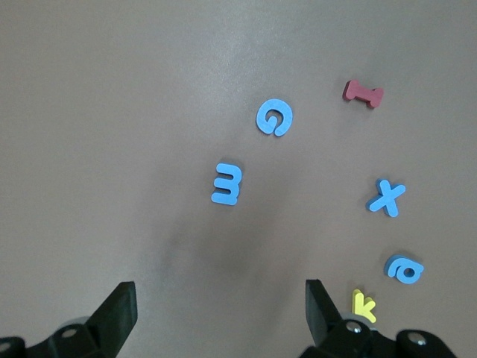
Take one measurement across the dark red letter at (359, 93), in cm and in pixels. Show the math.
Real size ~ 3.4 cm
Opposite edges: (344, 88), (381, 100)
Size in the image = sqrt((381 - 344)**2 + (100 - 88)**2) = 39 px
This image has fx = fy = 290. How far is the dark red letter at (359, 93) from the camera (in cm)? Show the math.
Distance = focal length * real size / size in the image = 290 * 3.4 / 39 = 25.3 cm
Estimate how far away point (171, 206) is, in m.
0.270
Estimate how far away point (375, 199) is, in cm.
27.0
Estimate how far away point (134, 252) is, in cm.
27.7
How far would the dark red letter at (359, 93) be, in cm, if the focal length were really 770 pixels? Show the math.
Distance = focal length * real size / size in the image = 770 * 3.4 / 39 = 67.1 cm
